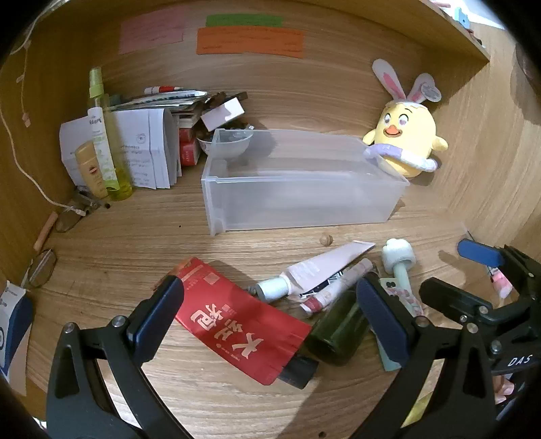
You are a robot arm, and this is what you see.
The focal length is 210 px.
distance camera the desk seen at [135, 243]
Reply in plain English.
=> 21.8 cm from the camera.
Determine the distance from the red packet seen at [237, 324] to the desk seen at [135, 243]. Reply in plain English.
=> Estimated: 17.2 cm.
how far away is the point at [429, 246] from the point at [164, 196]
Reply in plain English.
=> About 41.9 cm.
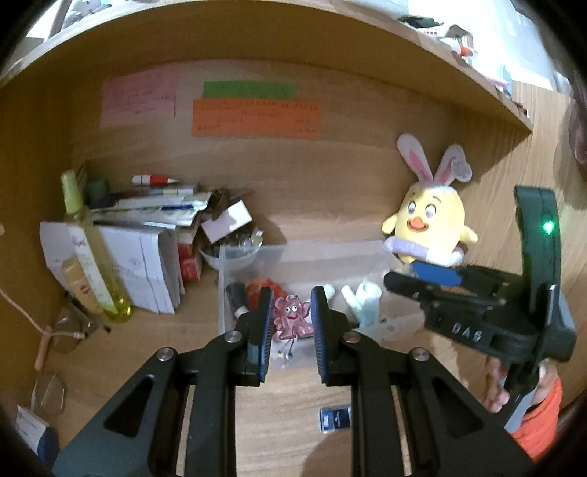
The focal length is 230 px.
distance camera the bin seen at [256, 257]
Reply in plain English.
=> 32.2 cm from the camera.
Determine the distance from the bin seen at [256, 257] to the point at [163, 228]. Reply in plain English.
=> Estimated: 13.8 cm.
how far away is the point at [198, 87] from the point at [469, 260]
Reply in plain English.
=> About 60.5 cm.
